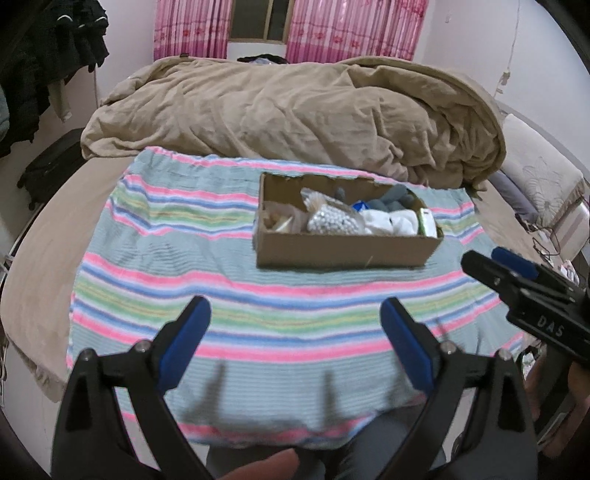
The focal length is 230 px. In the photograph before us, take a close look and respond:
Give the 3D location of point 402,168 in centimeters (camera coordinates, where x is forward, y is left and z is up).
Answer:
(48.3, -26.2, 17.0)

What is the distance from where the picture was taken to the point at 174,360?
7.1 cm

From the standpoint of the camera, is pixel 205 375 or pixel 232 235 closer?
pixel 205 375

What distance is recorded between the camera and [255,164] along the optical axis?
405 mm

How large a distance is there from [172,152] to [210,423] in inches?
16.98

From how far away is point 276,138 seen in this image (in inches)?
17.17

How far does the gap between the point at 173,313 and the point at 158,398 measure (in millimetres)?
199

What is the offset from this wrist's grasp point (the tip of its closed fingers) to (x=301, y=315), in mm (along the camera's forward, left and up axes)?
(108, -9, -49)

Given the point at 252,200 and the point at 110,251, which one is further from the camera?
the point at 252,200

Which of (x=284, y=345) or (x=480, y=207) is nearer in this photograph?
(x=284, y=345)

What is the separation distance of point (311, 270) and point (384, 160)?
1.051 ft

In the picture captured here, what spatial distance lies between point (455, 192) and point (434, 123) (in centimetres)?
18.8

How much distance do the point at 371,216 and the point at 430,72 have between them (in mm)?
435

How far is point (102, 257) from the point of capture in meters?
0.21

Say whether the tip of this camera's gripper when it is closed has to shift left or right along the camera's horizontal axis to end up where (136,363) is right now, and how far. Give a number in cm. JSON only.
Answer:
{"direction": "left", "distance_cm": 5.7}

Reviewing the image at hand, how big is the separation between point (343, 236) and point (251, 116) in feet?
1.17

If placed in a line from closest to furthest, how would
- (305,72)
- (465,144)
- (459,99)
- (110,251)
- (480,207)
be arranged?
(110,251) → (459,99) → (465,144) → (305,72) → (480,207)

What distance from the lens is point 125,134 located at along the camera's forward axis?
16.94 inches

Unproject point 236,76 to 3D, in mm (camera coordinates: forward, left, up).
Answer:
(524, 169, 477)

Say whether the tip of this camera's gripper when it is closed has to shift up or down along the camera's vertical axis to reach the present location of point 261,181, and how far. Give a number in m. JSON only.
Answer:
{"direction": "up", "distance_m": 0.111}

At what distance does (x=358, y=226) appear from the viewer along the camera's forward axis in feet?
0.82

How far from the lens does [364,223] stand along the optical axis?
0.886 ft

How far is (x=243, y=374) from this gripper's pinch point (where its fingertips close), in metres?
0.11

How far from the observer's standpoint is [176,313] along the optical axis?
0.722ft

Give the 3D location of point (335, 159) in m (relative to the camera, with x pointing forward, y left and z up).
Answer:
(0.450, -0.088, 0.168)

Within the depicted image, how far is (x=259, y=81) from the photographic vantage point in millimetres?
524

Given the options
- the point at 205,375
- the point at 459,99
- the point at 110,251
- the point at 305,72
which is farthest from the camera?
the point at 305,72
